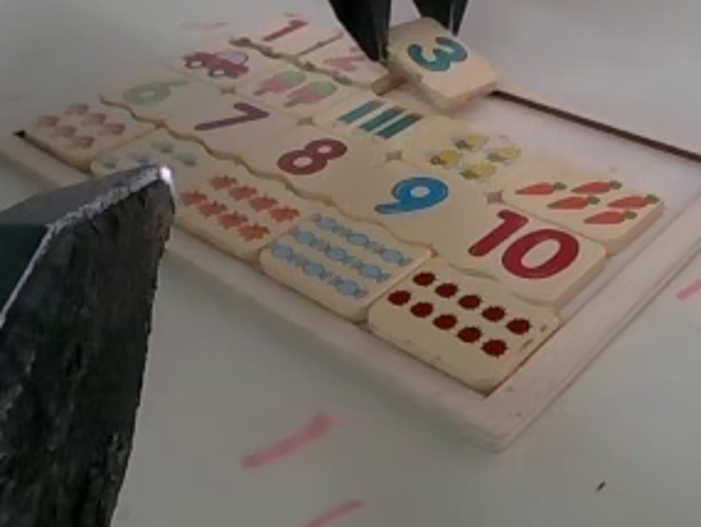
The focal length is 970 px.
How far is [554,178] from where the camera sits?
257mm

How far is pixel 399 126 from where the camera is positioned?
286mm

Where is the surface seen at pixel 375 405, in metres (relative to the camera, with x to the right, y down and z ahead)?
(0.005, 0.028, 0.201)

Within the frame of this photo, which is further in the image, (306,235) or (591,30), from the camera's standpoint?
(591,30)

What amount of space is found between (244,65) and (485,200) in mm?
121

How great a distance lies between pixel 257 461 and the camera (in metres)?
0.193

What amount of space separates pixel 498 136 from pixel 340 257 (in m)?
0.071

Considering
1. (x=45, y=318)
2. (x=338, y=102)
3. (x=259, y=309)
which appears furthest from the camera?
(x=338, y=102)

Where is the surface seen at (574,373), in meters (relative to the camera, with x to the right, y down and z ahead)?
(0.047, 0.023, 0.202)

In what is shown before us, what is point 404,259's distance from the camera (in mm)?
232

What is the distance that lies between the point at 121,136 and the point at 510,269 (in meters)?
0.134

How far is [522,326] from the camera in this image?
0.210 m

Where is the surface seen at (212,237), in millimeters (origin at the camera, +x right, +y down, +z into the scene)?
(-35, -7, 247)

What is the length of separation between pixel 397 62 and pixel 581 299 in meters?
0.113

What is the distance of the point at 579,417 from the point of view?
194mm

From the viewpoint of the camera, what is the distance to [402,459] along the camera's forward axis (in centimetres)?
19.0

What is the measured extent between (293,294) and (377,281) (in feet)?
0.065

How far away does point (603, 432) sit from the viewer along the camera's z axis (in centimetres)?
19.0

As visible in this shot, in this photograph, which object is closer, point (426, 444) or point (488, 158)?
point (426, 444)

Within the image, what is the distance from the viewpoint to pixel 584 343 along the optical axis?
0.209 m

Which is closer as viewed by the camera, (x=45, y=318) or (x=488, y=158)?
(x=45, y=318)

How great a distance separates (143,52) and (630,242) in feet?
0.675

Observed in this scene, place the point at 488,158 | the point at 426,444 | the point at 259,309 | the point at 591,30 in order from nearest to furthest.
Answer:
the point at 426,444, the point at 259,309, the point at 488,158, the point at 591,30
